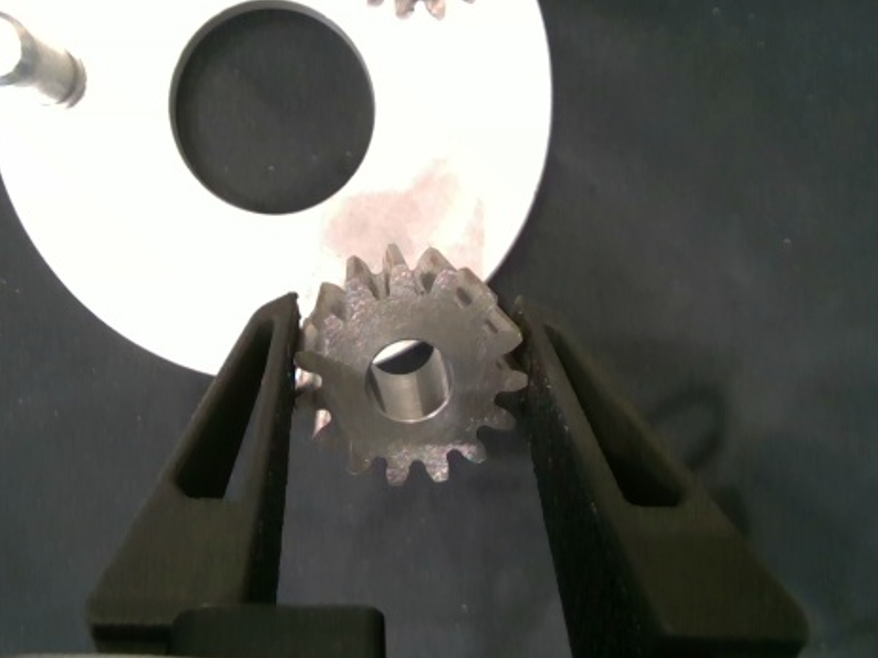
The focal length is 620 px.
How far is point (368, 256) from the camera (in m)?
0.16
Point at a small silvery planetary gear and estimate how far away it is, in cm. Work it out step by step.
Position in the image: (409, 413)
Opposite edges: (324, 284), (479, 439)
Size in pixels = √((479 - 324)² + (439 - 284)²) = 219 px
True size ≈ 3.9 cm
Depth = focal length × true size / size in pixels = 620 × 3.9 / 219 = 11.0 cm
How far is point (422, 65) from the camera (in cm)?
14.9
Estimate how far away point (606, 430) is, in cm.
9.2
